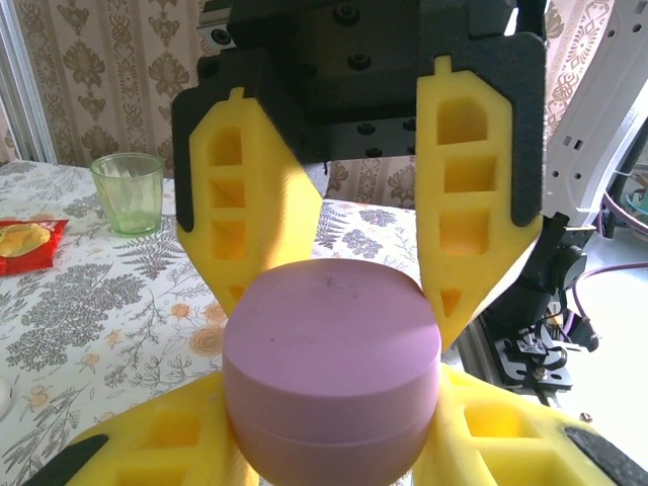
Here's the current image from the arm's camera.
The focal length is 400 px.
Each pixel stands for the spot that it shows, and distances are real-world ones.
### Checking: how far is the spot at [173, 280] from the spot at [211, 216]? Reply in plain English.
A straight line from the spot at [173, 280] to the spot at [211, 216] would be 39.0 cm long.

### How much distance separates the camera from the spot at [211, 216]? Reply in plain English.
The camera sees the spot at [211, 216] at a depth of 10.2 cm.

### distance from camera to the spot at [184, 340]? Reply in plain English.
The distance from the camera to the spot at [184, 340] comes out to 38.6 cm.

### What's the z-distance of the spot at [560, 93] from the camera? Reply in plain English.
Along the camera's viewing axis, the spot at [560, 93] is 61.4 cm out.

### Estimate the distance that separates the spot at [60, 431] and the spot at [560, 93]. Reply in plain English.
Straight-line distance, the spot at [60, 431] to the spot at [560, 93]: 75.5 cm.

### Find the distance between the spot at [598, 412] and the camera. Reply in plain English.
Looking through the camera, the spot at [598, 412] is about 37.0 cm away.

